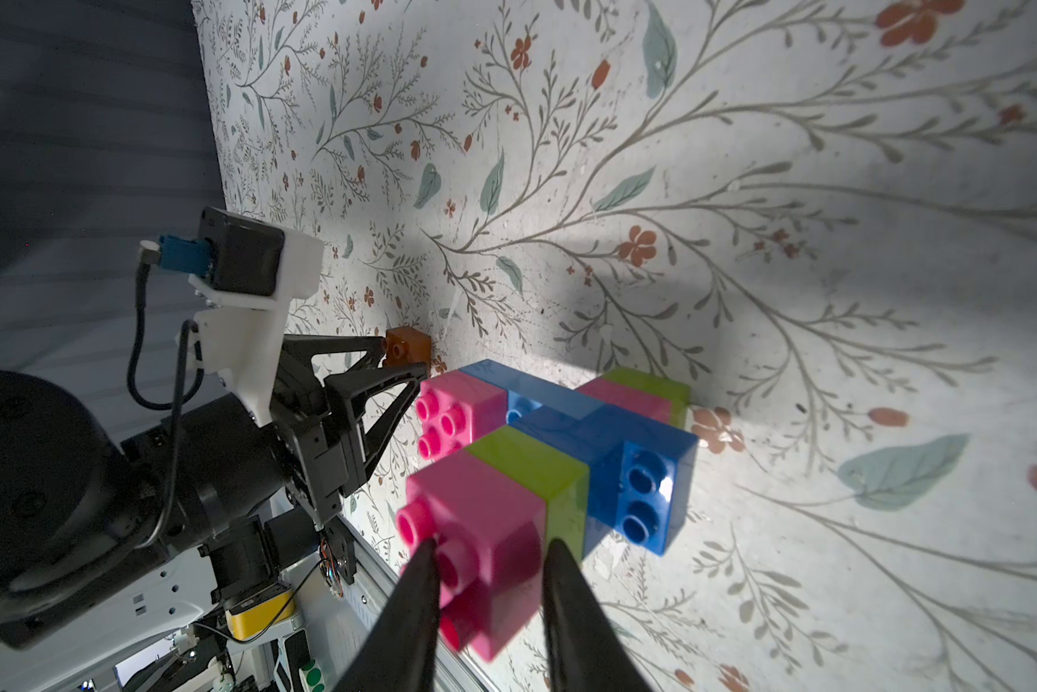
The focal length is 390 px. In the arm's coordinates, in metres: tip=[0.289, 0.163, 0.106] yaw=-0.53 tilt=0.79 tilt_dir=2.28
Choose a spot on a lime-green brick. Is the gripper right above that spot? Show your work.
Lime-green brick: pixel (550, 474)
Going straight down, the gripper lands at: (500, 559)
Gap right in the picture ≈ 0.002 m
Gap up in the picture ≈ 0.016 m
Picture right, in the arm's axes = (cos(yaw), sin(yaw)) = (cos(-0.53), sin(-0.53)) = (0.863, -0.506)
Picture up, in the arm's axes = (-sin(yaw), cos(yaw)) = (0.506, 0.863)
Move = gap right · picture right + gap up · picture up = 0.002 · (0.863, -0.506) + 0.016 · (0.506, 0.863) = (0.010, 0.013) m
Goal = tip + move = (0.289, 0.163) + (0.010, 0.013) = (0.299, 0.176) m
Distance to move = √(0.010² + 0.013²) = 0.016 m
Lined up (within 0.02 m)? 0.016 < 0.02, so yes
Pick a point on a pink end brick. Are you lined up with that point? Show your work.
Pink end brick: pixel (462, 405)
Going straight down, the gripper lands at: (500, 559)
Gap right in the picture ≈ -0.047 m
Gap up in the picture ≈ 0.017 m
Picture right, in the arm's axes = (cos(yaw), sin(yaw)) = (cos(-0.53), sin(-0.53)) = (0.863, -0.506)
Picture up, in the arm's axes = (-sin(yaw), cos(yaw)) = (0.506, 0.863)
Move = gap right · picture right + gap up · picture up = -0.047 · (0.863, -0.506) + 0.017 · (0.506, 0.863) = (-0.032, 0.038) m
Goal = tip + move = (0.289, 0.163) + (-0.032, 0.038) = (0.257, 0.201) m
Distance to move = √((-0.032)² + 0.038²) = 0.050 m
Lined up (within 0.02 m)? 0.050 ≥ 0.02, so no
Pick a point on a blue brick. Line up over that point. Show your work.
Blue brick: pixel (531, 392)
Going straight down, the gripper lands at: (500, 559)
Gap right in the picture ≈ -0.032 m (measured in the arm's xy plane; from this camera angle, the point appears right of the landing spot)
Gap up in the picture ≈ 0.019 m
Picture right, in the arm's axes = (cos(yaw), sin(yaw)) = (cos(-0.53), sin(-0.53)) = (0.863, -0.506)
Picture up, in the arm's axes = (-sin(yaw), cos(yaw)) = (0.506, 0.863)
Move = gap right · picture right + gap up · picture up = -0.032 · (0.863, -0.506) + 0.019 · (0.506, 0.863) = (-0.018, 0.033) m
Goal = tip + move = (0.289, 0.163) + (-0.018, 0.033) = (0.271, 0.196) m
Distance to move = √((-0.018)² + 0.033²) = 0.038 m
Lined up before moving (within 0.02 m)? 0.038 ≥ 0.02, so no
